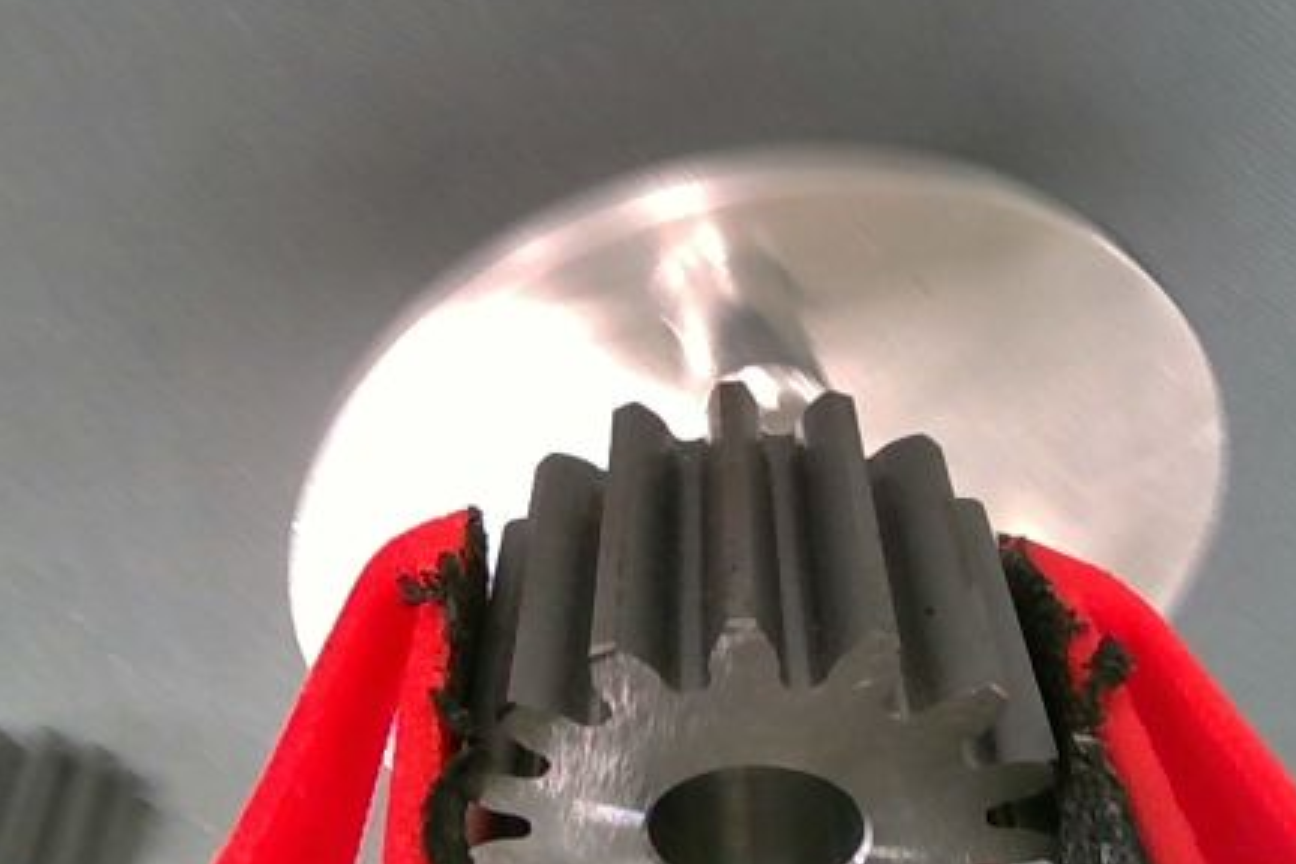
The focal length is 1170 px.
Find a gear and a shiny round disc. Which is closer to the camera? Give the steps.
Gear: pixel (763, 712), depth: about 7.5 cm
Shiny round disc: pixel (922, 286), depth: about 14.5 cm
Comparison: 7.5 < 14.5
Closer: gear
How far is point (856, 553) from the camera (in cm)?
7.8
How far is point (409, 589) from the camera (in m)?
0.08
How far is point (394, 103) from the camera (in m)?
0.13
